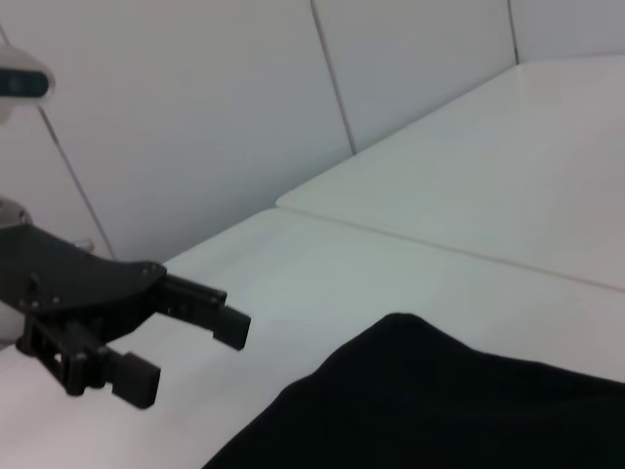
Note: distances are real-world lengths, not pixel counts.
Measure how far point (389,202) and point (543,59) are from each other. 50.8 cm
Measure how far point (425,422) and point (149,24) are from each other. 58.1 cm
Measure how far point (571,257) and point (458,93) are from each other. 58.5 cm
Please tell me the depth of point (543,59) as seen from the camera. That's 101.7 cm.
Point (149,24) is how far from the camera? Point (149,24) sits about 71.9 cm away.
Is point (425,422) more distant from the camera than 60 cm? nope
